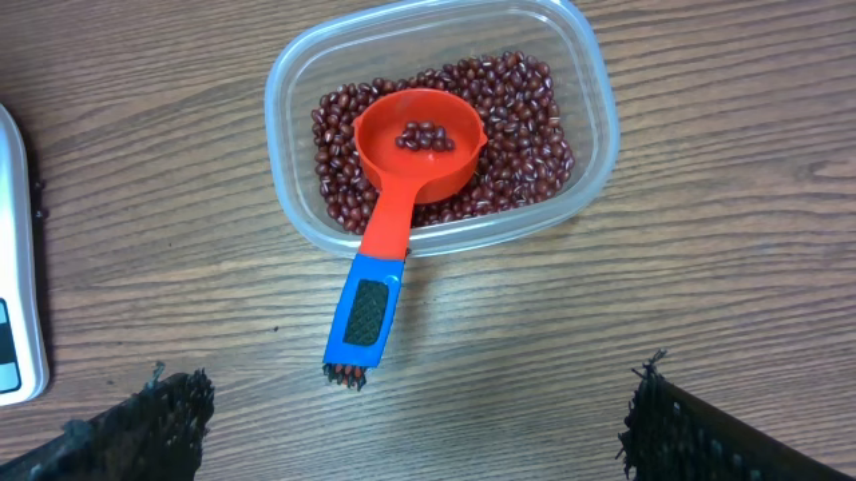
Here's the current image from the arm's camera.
1. How distant is the scoop located at (388, 247) from the gripper fingertips? Roughly is fine. Tell me briefly.
About 93 millimetres straight-line.
2. What's the along-axis gap between the gripper tips and the tub located at (605, 127)? Roughly is fine. Tell me briefly.
Roughly 126 millimetres.
3. How far left/right must the TCP travel to sit in line with the tub located at (605, 127)? Roughly is fine. Tell me briefly.
Roughly 80 millimetres right for the tub located at (605, 127).
